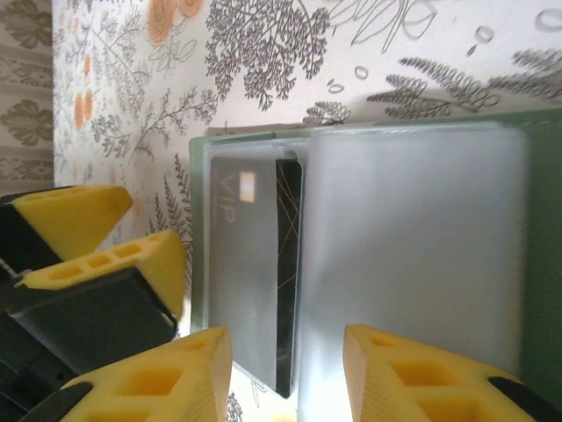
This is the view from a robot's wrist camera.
i need the depth for the card holder at (x=421, y=220)
(in cm) Just the number.
Answer:
8.4
What distance is pixel (x=30, y=340) from the camera at? (in cm) Just the number.
Answer:
11.0
Estimate the distance that separates the card holder at (x=421, y=220) and pixel (x=416, y=82). (in cm) Just the number.
Answer:
3.9
